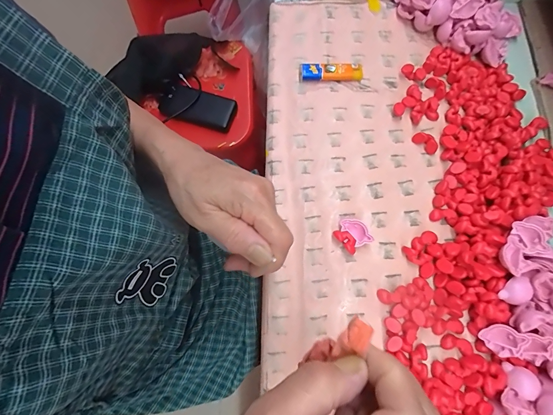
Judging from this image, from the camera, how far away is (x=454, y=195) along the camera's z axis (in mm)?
349

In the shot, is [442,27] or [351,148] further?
[442,27]

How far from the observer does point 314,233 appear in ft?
1.111

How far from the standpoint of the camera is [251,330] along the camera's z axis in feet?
1.305

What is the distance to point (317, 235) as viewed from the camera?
0.338 meters

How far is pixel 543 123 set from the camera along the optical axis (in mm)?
366

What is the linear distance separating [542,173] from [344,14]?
1.069 ft

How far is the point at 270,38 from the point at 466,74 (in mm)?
264

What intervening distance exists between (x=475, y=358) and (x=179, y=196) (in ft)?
1.058

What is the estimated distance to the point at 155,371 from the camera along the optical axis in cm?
35.7

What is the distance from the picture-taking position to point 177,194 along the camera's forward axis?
0.779 feet

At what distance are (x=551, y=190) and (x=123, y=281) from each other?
18.01 inches

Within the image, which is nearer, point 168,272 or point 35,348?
point 35,348

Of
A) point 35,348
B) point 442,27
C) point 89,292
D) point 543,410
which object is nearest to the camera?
point 35,348

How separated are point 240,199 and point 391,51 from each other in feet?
1.103

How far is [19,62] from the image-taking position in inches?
7.19

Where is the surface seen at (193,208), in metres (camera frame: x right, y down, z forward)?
(-0.064, 0.001, 0.231)

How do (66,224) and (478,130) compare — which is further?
(478,130)

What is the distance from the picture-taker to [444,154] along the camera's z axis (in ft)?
1.207

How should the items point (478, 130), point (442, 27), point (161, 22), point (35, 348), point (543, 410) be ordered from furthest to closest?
point (161, 22), point (442, 27), point (478, 130), point (543, 410), point (35, 348)

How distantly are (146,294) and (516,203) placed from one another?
0.395 meters

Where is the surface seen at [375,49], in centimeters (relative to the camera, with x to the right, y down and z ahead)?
(13.6, -21.7, 41.4)

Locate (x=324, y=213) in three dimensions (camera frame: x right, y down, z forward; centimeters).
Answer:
(5.5, 0.7, 34.4)
